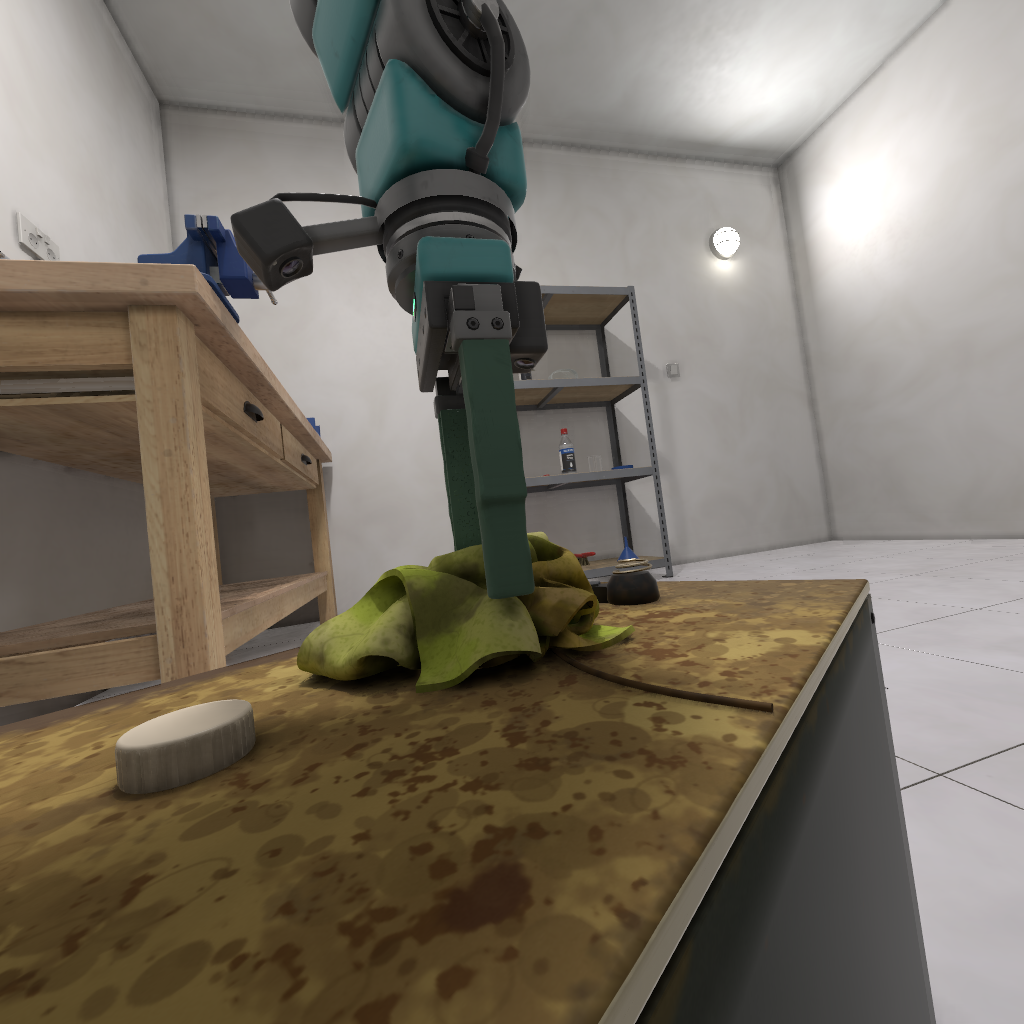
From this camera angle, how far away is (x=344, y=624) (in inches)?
7.84

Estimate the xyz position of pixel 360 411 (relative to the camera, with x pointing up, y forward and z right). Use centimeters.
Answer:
(51.9, 232.8, -78.3)

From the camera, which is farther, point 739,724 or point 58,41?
point 58,41

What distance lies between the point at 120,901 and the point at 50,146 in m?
2.21

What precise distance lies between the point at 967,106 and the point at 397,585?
351.5cm

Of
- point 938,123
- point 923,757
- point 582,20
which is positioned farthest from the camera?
point 938,123

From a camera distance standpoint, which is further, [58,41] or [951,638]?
[58,41]

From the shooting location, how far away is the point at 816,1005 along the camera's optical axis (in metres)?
0.11

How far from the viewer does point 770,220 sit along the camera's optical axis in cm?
307.9

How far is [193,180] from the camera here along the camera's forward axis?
220.9 centimetres

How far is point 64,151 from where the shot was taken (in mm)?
1438

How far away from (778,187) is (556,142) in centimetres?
163.3

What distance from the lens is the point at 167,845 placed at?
0.303ft

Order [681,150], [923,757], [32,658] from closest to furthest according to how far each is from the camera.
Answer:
[923,757] < [32,658] < [681,150]

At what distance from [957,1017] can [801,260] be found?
378.6 cm

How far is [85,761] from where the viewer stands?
5.54 inches

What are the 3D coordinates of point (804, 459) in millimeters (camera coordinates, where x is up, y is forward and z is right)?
(351, 3010, 1955)

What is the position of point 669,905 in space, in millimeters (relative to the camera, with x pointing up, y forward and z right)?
(-57, 65, 23)

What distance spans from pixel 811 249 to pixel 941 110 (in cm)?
78.7

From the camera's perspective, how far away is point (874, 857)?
0.18m

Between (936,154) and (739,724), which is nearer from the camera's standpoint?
(739,724)

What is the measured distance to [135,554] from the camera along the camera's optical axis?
1580mm

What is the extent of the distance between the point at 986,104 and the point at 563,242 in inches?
78.14
